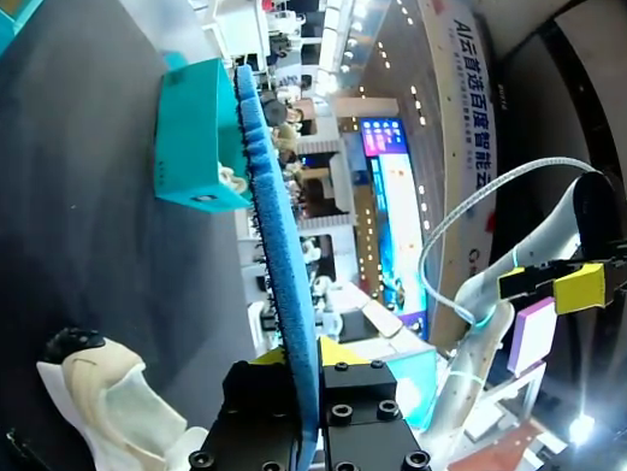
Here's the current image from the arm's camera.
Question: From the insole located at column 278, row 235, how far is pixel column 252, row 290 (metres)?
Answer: 3.92 meters

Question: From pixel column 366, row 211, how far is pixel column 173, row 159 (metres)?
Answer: 6.93 meters

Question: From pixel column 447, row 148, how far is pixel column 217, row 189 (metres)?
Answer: 6.05 meters

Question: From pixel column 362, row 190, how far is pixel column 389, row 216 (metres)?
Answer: 1.04 meters

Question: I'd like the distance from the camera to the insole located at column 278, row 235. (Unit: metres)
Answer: 0.07 meters

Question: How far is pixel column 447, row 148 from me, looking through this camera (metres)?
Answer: 5.14 meters

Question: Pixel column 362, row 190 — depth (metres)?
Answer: 7.05 meters

